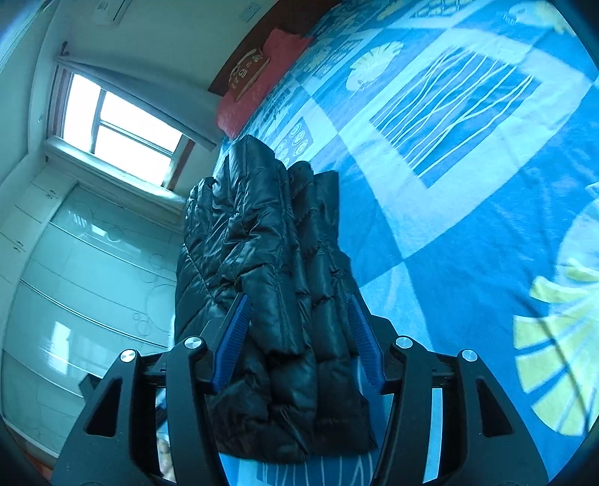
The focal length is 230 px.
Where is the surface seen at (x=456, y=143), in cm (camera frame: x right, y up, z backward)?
(12.7, 8.0, -14.4)

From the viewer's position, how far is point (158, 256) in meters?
2.206

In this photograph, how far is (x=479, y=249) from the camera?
0.112 m

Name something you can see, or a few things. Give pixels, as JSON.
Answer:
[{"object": "pale glass-fronted wardrobe", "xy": [86, 269]}]

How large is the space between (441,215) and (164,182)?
105.19 inches

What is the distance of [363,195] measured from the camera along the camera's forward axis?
0.730ft

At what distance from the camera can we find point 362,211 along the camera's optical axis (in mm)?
216

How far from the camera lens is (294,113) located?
0.508 metres

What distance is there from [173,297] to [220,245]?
2.346 metres

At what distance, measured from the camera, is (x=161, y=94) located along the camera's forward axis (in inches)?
51.06

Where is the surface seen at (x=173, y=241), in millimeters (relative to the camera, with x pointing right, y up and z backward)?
(-1500, 10, -2436)

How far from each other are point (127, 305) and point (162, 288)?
17.46 inches

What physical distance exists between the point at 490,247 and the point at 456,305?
0.042 m

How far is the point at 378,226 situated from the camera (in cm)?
19.3

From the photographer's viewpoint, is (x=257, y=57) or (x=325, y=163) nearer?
(x=325, y=163)

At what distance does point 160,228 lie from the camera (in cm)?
238.1

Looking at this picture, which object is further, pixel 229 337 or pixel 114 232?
pixel 114 232

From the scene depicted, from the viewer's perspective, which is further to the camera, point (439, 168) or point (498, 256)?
point (439, 168)
